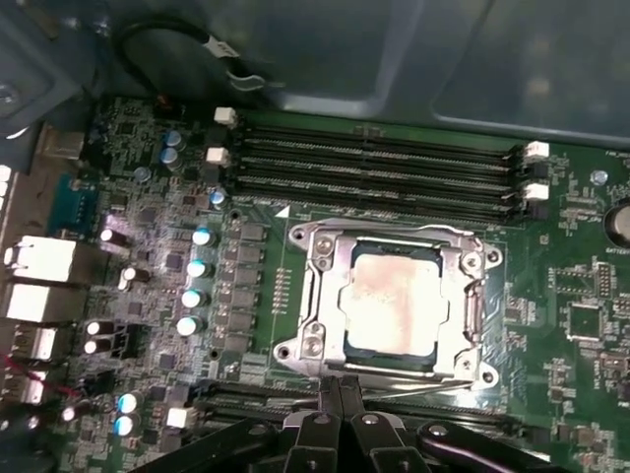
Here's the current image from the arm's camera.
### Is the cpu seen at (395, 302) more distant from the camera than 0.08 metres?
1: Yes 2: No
1: Yes

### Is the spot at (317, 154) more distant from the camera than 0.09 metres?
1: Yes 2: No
1: Yes

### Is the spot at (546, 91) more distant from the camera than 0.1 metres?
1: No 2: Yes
2: Yes

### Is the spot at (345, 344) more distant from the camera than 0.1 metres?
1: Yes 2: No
1: Yes

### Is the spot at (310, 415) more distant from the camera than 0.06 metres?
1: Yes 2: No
1: Yes

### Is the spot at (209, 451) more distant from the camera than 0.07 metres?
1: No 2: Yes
2: Yes

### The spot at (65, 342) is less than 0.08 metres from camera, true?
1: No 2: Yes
1: No

